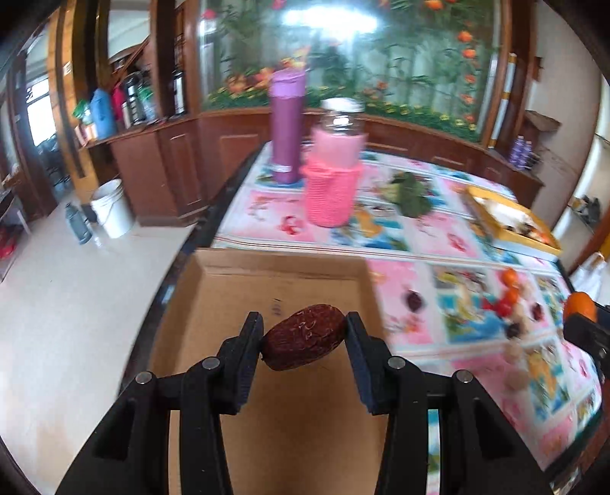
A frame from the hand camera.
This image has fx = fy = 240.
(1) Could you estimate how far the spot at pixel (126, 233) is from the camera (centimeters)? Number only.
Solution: 142.4
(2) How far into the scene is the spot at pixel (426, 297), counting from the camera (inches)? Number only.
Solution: 10.8
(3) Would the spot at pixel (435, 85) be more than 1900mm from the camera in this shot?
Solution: No.
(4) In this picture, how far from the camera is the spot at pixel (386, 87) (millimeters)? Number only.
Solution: 1000
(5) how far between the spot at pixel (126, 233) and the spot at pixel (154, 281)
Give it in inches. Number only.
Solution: 26.2
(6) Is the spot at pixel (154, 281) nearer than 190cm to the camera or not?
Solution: Yes.
